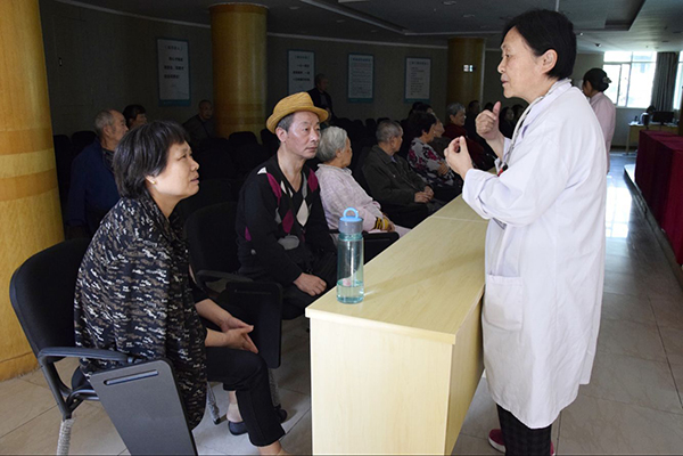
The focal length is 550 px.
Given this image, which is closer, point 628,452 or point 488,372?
point 488,372

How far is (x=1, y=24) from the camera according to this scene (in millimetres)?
2451

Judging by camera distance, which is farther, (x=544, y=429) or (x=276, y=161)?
(x=276, y=161)

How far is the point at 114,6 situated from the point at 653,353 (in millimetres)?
7495

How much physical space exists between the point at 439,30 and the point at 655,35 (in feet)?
14.5

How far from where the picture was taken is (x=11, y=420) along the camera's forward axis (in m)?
2.33

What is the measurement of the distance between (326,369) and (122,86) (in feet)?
25.1

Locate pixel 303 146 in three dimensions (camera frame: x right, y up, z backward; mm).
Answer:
(-170, 363, -2459)

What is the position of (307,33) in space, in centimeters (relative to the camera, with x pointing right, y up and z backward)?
(-66, 383, -1090)

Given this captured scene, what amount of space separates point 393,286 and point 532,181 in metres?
0.56

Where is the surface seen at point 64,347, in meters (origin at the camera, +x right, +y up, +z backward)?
(-0.83, -0.36, -1.66)

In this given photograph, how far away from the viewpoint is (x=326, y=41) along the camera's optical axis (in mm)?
11617

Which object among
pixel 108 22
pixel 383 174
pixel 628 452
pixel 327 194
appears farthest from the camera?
pixel 108 22

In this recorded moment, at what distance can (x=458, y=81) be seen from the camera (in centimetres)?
1157

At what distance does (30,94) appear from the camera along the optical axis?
103 inches

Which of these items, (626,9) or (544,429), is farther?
(626,9)

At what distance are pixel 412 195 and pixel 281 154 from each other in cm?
157

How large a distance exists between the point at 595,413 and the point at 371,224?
4.79 ft

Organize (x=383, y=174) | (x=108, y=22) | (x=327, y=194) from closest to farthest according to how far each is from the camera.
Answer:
(x=327, y=194) < (x=383, y=174) < (x=108, y=22)

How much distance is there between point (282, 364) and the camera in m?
2.82

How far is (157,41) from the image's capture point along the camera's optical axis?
8.64 meters

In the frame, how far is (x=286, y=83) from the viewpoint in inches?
442

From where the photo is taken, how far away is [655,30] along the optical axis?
1001cm
